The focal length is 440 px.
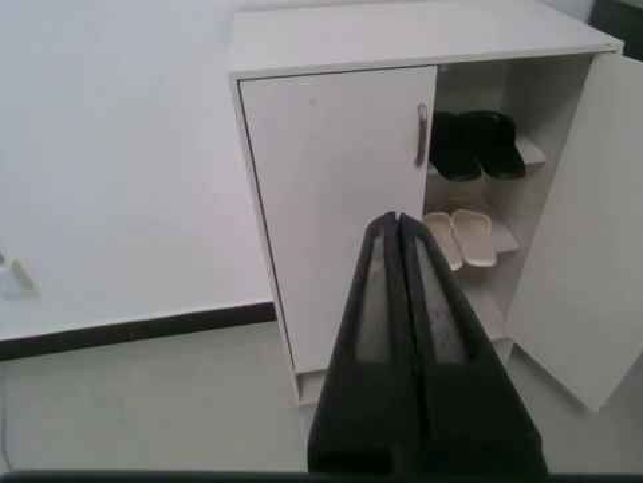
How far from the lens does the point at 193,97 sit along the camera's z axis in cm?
79.0

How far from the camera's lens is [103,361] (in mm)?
1121

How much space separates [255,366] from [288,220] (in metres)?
0.57

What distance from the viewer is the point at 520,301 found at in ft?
2.81

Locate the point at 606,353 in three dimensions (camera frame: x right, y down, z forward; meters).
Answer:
(0.491, 0.193, 0.710)

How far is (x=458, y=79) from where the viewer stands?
2.730ft

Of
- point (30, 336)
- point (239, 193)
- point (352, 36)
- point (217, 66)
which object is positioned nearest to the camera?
point (352, 36)

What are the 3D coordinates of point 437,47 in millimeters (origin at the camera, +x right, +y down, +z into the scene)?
(143, -238, 530)

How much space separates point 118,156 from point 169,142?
0.317ft

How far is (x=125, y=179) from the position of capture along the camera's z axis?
87.6 centimetres

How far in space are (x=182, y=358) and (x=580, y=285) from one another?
2.963ft

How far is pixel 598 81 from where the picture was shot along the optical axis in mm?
567

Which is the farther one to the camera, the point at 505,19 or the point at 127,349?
the point at 127,349

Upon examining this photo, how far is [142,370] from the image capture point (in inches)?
43.14

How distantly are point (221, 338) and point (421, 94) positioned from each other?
0.83 metres

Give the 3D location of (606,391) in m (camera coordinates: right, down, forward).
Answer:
(0.506, 0.266, 0.732)

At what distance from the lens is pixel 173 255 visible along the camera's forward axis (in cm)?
100.7

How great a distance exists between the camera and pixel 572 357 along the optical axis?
780 mm

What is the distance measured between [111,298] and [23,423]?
0.32 meters

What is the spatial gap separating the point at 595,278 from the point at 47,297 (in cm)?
112.1

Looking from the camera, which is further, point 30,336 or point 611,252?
point 30,336

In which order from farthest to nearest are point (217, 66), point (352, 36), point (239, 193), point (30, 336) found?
point (30, 336) → point (239, 193) → point (217, 66) → point (352, 36)
